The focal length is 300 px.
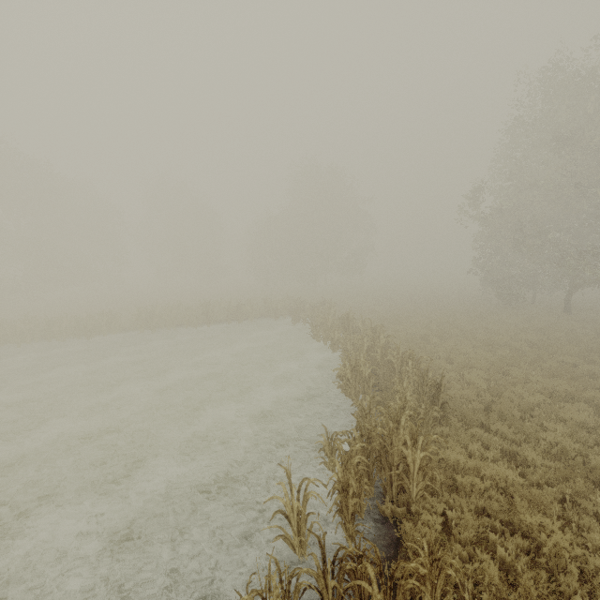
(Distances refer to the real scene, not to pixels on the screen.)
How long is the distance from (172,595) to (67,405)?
33.9ft

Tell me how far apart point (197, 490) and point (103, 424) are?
225 inches

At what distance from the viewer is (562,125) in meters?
18.6

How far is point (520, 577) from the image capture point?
15.0ft

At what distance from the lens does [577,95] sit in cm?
1761

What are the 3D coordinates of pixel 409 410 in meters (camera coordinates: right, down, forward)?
(2.93, 2.96, 8.05)

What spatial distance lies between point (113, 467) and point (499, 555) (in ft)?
31.4

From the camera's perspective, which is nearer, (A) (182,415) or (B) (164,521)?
(B) (164,521)

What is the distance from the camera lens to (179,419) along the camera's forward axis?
37.0ft

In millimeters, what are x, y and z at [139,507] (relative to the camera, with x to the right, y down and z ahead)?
(-3873, 5002, 7227)

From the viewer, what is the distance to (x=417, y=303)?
2959 cm

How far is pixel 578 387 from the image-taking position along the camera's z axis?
10.9 meters

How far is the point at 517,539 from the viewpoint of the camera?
551 cm

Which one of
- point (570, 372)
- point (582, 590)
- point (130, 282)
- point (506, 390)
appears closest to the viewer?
point (582, 590)

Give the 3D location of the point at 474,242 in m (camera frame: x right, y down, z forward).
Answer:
(17.36, -5.72, 29.78)

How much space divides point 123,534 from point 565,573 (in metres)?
8.43

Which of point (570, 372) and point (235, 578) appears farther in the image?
point (570, 372)

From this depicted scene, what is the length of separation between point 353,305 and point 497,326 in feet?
41.5

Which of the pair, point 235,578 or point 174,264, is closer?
point 235,578

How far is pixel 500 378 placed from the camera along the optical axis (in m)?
12.4

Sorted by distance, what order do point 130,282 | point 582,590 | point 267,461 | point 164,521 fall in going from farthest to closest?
1. point 130,282
2. point 267,461
3. point 164,521
4. point 582,590

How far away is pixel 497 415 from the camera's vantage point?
9406 millimetres
